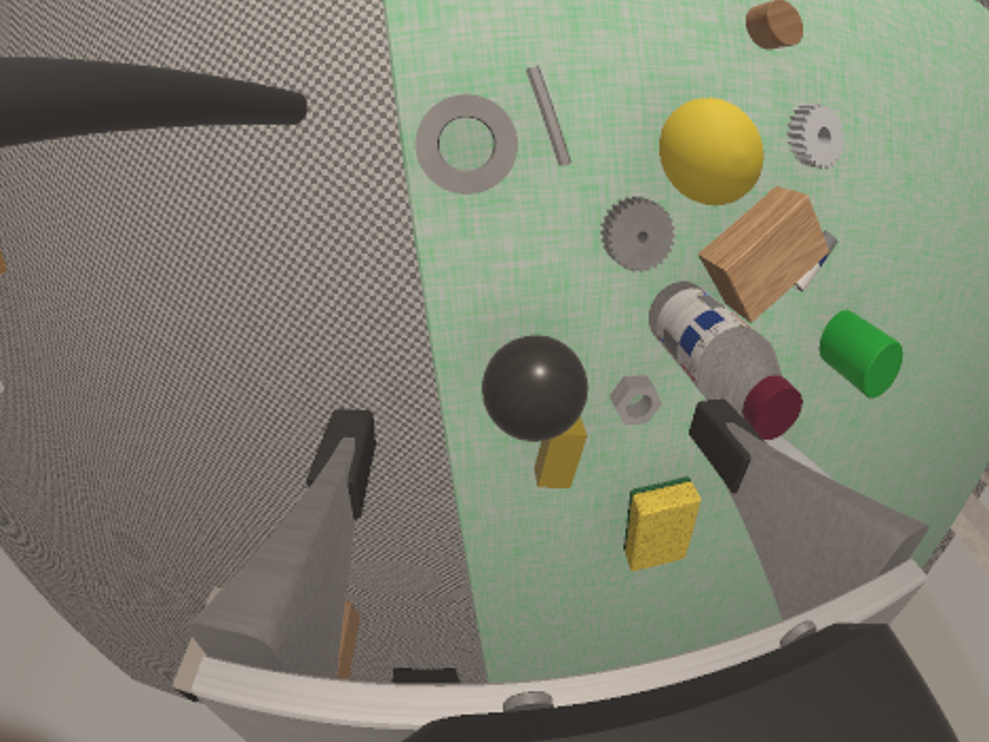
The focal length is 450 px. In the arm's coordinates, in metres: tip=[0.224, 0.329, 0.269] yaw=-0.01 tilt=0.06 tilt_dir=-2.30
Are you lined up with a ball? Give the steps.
Ball: at (535, 387)
Going straight down, the gripper lands at: (495, 247)
Offset right in the picture ≈ 0.021 m
Offset up in the picture ≈ -0.063 m
Picture right, in the arm's axes = (cos(yaw), sin(yaw)) = (cos(-0.01), sin(-0.01)) = (1.000, -0.010)
Picture up, in the arm's axes = (-sin(yaw), cos(yaw)) = (0.010, 1.000)
Move = offset right × picture right + offset up × picture up = 0.021 × (1.000, -0.010) + (-0.063) × (0.010, 1.000) = (0.020, -0.063) m
Target = tip + move = (0.224, 0.329) + (0.020, -0.063) = (0.244, 0.266) m
Distance to move = √(0.020² + (-0.063)²) = 0.066 m
Lined up (within 0.02 m)? 0.066 ≥ 0.02, so no
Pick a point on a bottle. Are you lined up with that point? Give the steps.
Bottle: at (725, 358)
Going straight down, the gripper lands at: (495, 247)
Offset right in the picture ≈ 0.114 m
Offset up in the picture ≈ -0.029 m
Picture right, in the arm's axes = (cos(yaw), sin(yaw)) = (cos(-0.01), sin(-0.01)) = (1.000, -0.010)
Picture up, in the arm's axes = (-sin(yaw), cos(yaw)) = (0.010, 1.000)
Move = offset right × picture right + offset up × picture up = 0.114 × (1.000, -0.010) + (-0.029) × (0.010, 1.000) = (0.114, -0.030) m
Target = tip + move = (0.224, 0.329) + (0.114, -0.030) = (0.338, 0.299) m
Distance to move = √(0.114² + (-0.030)²) = 0.118 m
Lined up (within 0.02 m)? 0.118 ≥ 0.02, so no
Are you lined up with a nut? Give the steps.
Nut: at (639, 409)
Going straight down, the gripper lands at: (495, 247)
Offset right in the picture ≈ 0.114 m
Offset up in the picture ≈ -0.116 m
Picture right, in the arm's axes = (cos(yaw), sin(yaw)) = (cos(-0.01), sin(-0.01)) = (1.000, -0.010)
Picture up, in the arm's axes = (-sin(yaw), cos(yaw)) = (0.010, 1.000)
Move = offset right × picture right + offset up × picture up = 0.114 × (1.000, -0.010) + (-0.116) × (0.010, 1.000) = (0.113, -0.117) m
Target = tip + move = (0.224, 0.329) + (0.113, -0.117) = (0.337, 0.212) m
Distance to move = √(0.113² + (-0.117)²) = 0.163 m
Lined up (within 0.02 m)? 0.163 ≥ 0.02, so no
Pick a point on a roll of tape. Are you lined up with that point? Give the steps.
Roll of tape: at (476, 178)
Going straight down, the gripper lands at: (495, 247)
Offset right in the picture ≈ -0.013 m
Offset up in the picture ≈ 0.044 m
Picture right, in the arm's axes = (cos(yaw), sin(yaw)) = (cos(-0.01), sin(-0.01)) = (1.000, -0.010)
Picture up, in the arm's axes = (-sin(yaw), cos(yaw)) = (0.010, 1.000)
Move = offset right × picture right + offset up × picture up = -0.013 × (1.000, -0.010) + 0.044 × (0.010, 1.000) = (-0.013, 0.044) m
Target = tip + move = (0.224, 0.329) + (-0.013, 0.044) = (0.211, 0.373) m
Distance to move = √((-0.013)² + 0.044²) = 0.046 m
Lined up (within 0.02 m)? 0.046 ≥ 0.02, so no
